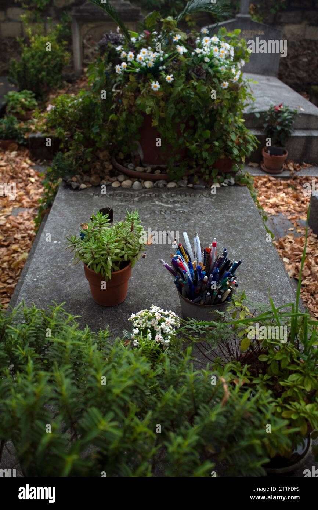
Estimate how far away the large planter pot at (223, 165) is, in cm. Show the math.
Edge pixels: (213, 164), (234, 164)
Actual span across the line of sight ≈ 19.2 cm
Span in pixels = 234 - 213 = 21 px
Focal length ≈ 430 px
Depth = focal length × actual span / span in pixels = 430 × 19.2 / 21 = 393.1 cm
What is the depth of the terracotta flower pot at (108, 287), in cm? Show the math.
Edge pixels: (84, 272), (131, 272)
Actual span across the line of sight ≈ 26.8 cm
Span in pixels = 131 - 84 = 47 px
Depth = focal length × actual span / span in pixels = 430 × 26.8 / 47 = 245.2 cm
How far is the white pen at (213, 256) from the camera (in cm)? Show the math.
Edge pixels: (214, 238), (211, 270)
Actual span across the line of sight ≈ 16.9 cm
Span in pixels = √((214 - 211)² + (270 - 238)²) = 32 px
Depth = focal length × actual span / span in pixels = 430 × 16.9 / 32 = 227.1 cm
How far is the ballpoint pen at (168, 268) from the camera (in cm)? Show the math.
Edge pixels: (160, 258), (176, 276)
Actual span across the line of sight ≈ 12.7 cm
Span in pixels = √((176 - 160)² + (276 - 258)²) = 24 px
Depth = focal length × actual span / span in pixels = 430 × 12.7 / 24 = 227.5 cm
